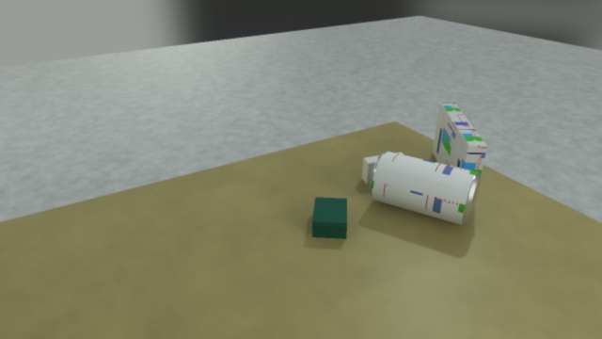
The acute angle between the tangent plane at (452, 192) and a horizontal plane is 56 deg.
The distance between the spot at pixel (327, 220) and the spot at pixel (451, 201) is 143 mm.
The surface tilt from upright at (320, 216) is 90 deg.
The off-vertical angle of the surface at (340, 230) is 0 deg.
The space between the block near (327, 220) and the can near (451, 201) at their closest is 33 mm.
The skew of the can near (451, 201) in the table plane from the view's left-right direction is 31 deg.
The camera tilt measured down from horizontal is 29 deg.
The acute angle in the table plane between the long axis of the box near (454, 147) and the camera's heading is 4 deg.
